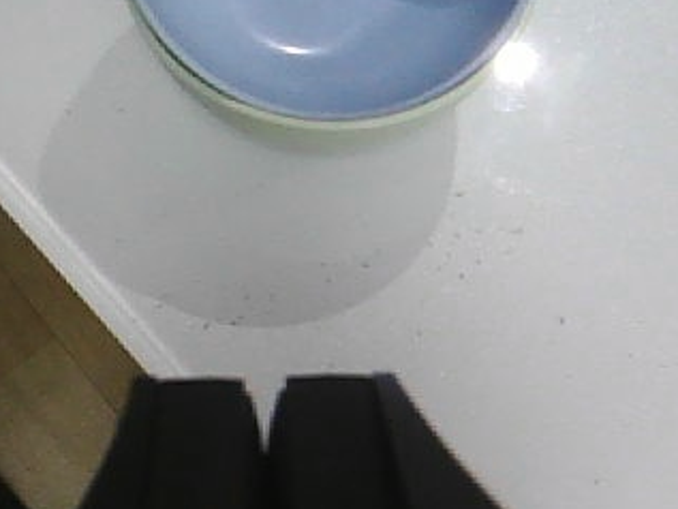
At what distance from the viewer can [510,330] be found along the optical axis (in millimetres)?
355

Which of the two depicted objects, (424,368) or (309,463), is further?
(424,368)

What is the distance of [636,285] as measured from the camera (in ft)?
1.194

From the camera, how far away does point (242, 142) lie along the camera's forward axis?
37.0 centimetres

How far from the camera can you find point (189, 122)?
37.1 cm

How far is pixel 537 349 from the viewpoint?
0.354 meters

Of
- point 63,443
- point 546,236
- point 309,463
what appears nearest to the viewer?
point 309,463

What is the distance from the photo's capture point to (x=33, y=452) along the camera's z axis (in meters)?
1.083

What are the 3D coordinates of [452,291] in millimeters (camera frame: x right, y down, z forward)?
(37, 12, 358)

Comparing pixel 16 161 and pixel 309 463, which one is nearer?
pixel 309 463

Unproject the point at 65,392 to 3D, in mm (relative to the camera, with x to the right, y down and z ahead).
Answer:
(-288, 145, 1105)

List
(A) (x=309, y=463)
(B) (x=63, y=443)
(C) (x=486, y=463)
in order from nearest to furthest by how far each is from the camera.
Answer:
1. (A) (x=309, y=463)
2. (C) (x=486, y=463)
3. (B) (x=63, y=443)

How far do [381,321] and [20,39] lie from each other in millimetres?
167

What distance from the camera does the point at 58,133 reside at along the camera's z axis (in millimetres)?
366

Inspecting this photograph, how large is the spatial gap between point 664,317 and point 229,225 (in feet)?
0.480

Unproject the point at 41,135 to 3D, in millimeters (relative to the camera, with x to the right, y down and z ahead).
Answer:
(-105, -42, 365)

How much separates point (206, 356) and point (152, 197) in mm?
59

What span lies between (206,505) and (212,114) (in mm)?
294

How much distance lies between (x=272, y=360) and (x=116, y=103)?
10.9 cm

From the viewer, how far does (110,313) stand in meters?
0.348

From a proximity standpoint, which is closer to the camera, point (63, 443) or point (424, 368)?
point (424, 368)

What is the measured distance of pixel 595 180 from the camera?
1.232 ft
